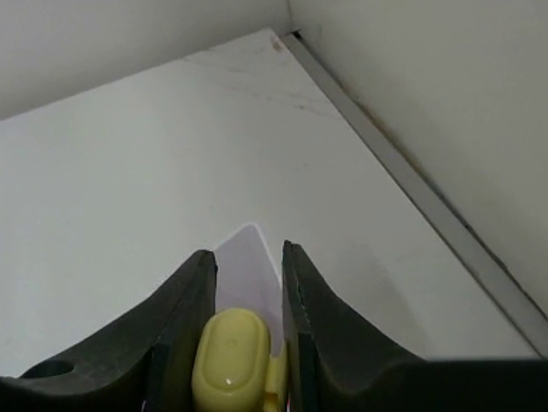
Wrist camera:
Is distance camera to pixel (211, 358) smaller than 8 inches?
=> Yes.
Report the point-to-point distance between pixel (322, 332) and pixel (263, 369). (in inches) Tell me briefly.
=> roughly 0.9 inches
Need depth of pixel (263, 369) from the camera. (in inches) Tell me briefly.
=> 4.1 inches or so.
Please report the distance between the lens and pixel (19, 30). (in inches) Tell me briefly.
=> Looks like 27.7 inches.
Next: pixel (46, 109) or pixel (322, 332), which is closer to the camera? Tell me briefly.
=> pixel (322, 332)
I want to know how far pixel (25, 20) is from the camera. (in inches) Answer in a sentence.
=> I'd estimate 27.5 inches.
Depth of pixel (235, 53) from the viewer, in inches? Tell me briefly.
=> 28.9 inches from the camera.
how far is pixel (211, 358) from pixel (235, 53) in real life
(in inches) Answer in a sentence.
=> My estimate is 26.4 inches.
